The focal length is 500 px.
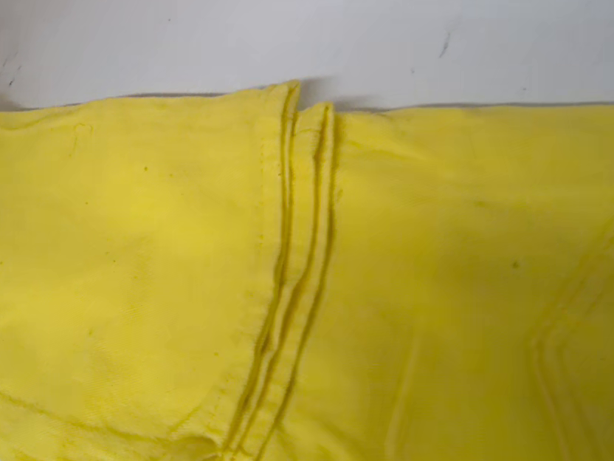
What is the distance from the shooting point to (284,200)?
263 millimetres

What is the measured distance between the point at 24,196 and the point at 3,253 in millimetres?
43

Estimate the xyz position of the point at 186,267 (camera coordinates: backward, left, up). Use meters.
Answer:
(-0.267, 0.067, -0.019)

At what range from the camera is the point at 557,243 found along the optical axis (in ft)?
0.748

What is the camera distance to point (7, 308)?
292 mm

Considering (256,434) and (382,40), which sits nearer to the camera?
(256,434)

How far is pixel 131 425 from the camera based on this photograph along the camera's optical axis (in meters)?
0.238

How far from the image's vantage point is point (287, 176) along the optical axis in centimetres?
26.7

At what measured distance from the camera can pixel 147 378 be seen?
0.246 m

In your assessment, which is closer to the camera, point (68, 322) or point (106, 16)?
point (68, 322)

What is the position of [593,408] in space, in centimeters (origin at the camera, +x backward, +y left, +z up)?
(-20.3, -9.8, -6.0)

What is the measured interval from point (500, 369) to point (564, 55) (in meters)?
0.135

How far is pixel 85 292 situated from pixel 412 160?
0.629 feet

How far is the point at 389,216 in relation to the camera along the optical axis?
0.250 m

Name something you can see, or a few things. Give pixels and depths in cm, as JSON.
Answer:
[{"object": "pocket stitching", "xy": [581, 289], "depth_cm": 21.9}]

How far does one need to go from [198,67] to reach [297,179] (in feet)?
0.382

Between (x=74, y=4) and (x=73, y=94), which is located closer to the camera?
(x=73, y=94)

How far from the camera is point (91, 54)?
370mm
